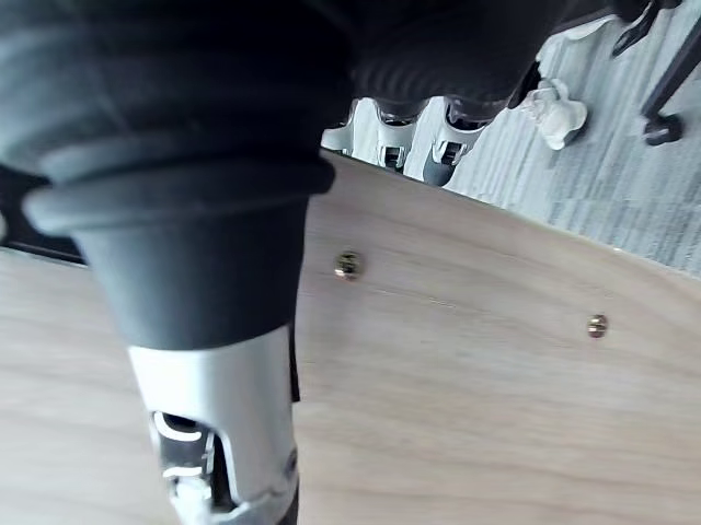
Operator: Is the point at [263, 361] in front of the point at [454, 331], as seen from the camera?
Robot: yes
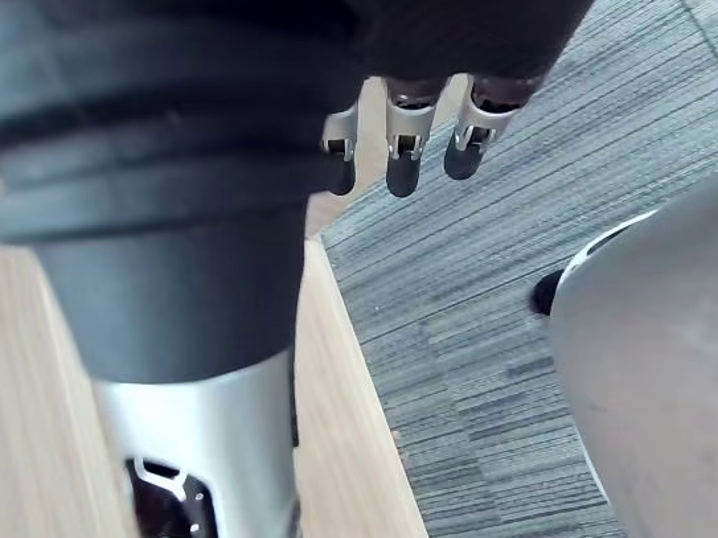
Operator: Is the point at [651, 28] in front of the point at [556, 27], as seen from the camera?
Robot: no
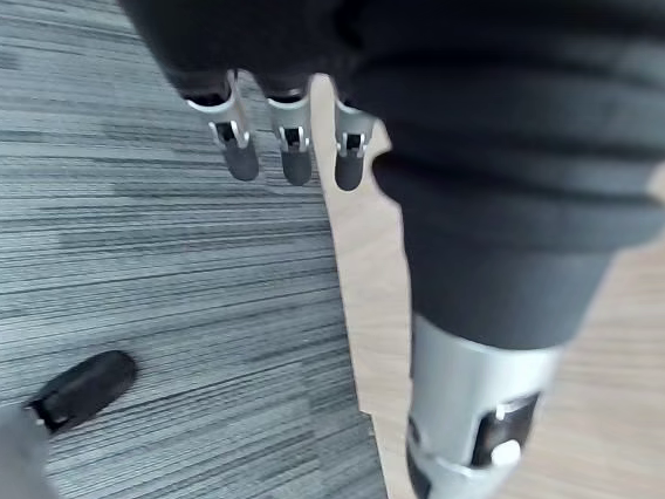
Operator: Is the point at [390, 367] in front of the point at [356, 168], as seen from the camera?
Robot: no
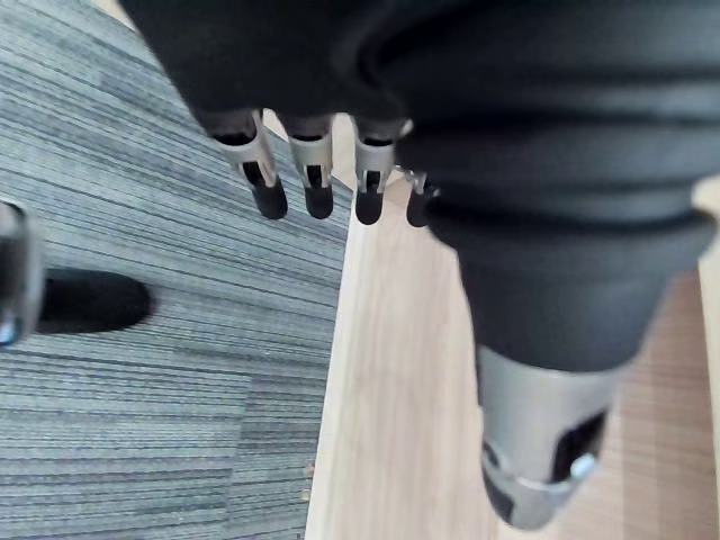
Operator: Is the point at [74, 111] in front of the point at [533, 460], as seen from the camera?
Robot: no
